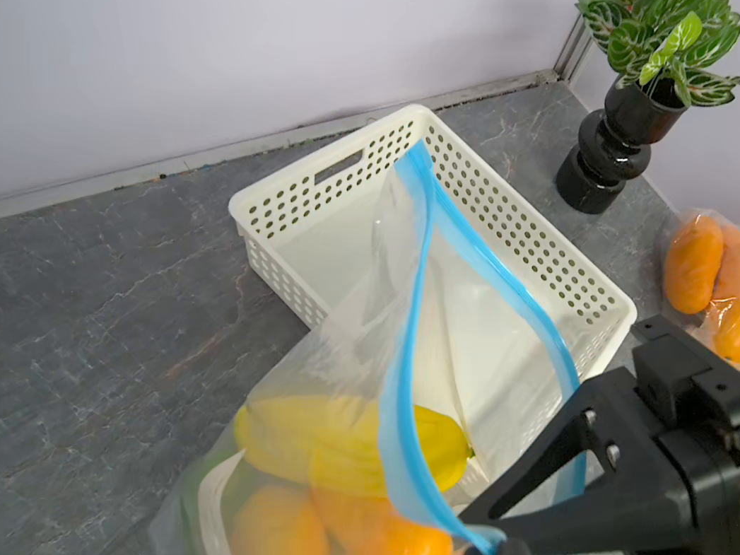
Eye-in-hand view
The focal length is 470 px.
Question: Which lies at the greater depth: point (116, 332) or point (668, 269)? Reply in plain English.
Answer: Between point (668, 269) and point (116, 332), the one that lies farther from the camera is point (668, 269).

